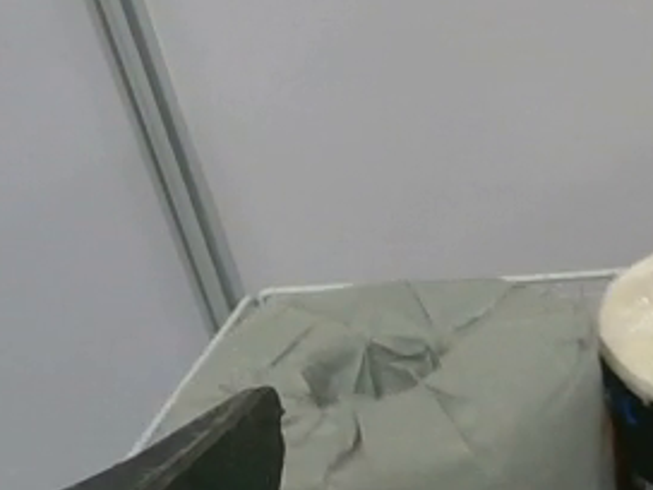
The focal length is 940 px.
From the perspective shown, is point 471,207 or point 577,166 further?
point 471,207

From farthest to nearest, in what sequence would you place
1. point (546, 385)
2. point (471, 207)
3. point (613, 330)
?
point (471, 207), point (613, 330), point (546, 385)

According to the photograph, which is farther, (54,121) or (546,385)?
(54,121)

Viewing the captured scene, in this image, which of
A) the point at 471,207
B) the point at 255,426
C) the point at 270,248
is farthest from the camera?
the point at 270,248

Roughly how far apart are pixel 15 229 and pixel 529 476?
1.977 ft

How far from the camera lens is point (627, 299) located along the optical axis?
265mm

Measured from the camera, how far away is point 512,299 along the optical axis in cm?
25.6

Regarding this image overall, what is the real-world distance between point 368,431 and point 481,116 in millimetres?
485

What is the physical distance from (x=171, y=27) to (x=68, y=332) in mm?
253

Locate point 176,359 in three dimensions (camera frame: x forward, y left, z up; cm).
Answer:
(86.6, 13.0, -10.2)

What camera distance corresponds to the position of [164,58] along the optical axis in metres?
0.801

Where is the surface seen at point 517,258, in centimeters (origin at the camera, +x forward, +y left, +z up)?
(70.9, -14.5, -1.0)

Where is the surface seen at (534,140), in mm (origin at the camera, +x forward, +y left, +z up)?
(659, -147, 75)

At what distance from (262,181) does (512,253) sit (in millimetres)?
223

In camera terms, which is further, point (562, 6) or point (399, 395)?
point (562, 6)

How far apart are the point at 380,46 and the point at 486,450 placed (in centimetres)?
51.7

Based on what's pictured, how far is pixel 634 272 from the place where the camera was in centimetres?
27.8

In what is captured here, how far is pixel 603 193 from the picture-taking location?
2.128 ft

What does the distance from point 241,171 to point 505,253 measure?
237 mm

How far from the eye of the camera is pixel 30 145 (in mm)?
752

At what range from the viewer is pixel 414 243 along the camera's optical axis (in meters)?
0.753

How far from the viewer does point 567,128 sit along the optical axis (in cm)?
64.1

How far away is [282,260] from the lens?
836mm
